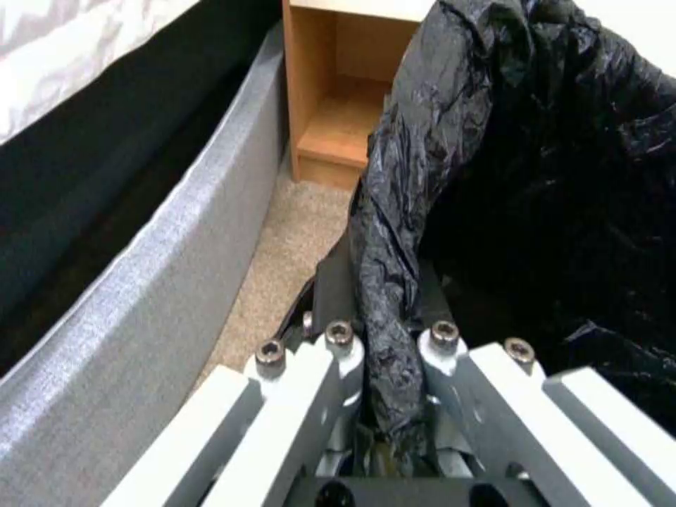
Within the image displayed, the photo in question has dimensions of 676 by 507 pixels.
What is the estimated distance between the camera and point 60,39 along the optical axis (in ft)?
0.866

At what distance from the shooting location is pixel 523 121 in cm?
15.8

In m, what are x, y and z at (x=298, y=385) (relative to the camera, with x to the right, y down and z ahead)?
(-0.009, 0.023, 0.080)

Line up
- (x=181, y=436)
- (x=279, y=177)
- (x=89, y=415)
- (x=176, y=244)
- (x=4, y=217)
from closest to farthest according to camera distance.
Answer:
(x=181, y=436) < (x=4, y=217) < (x=89, y=415) < (x=176, y=244) < (x=279, y=177)

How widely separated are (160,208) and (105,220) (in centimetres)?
6.0

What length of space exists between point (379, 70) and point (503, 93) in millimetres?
802

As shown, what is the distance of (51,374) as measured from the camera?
0.971ft

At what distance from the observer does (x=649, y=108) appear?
0.492 ft

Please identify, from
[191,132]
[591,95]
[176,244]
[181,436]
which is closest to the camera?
[181,436]

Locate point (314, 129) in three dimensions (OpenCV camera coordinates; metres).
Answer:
(-0.054, -0.203, 0.756)

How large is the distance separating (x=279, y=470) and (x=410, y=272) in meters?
0.065

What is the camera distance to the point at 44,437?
0.287 meters

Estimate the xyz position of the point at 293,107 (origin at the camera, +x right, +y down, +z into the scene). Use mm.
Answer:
(-89, -213, 669)

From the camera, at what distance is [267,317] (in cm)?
55.4

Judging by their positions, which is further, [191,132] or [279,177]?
[279,177]

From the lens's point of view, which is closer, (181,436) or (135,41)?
(181,436)

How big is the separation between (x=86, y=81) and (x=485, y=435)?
36.2 centimetres

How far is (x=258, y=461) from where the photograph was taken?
2.53 inches

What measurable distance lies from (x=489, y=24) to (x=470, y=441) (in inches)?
4.70

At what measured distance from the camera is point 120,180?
377mm

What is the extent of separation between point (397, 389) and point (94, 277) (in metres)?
0.380

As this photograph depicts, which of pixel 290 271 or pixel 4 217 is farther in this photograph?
pixel 290 271

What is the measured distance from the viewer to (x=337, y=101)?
838 mm
